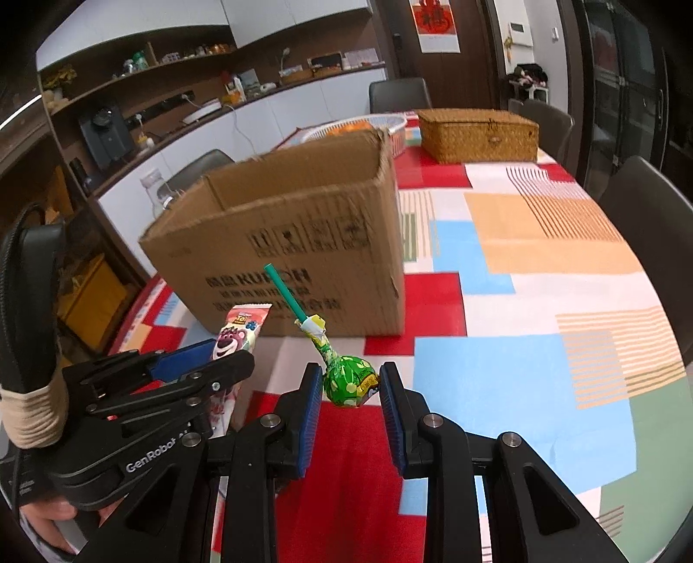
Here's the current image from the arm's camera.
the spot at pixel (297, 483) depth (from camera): 174 mm
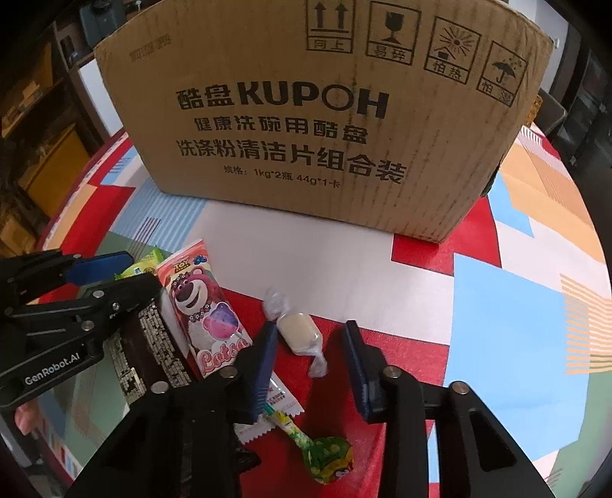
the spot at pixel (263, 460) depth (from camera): 93 mm
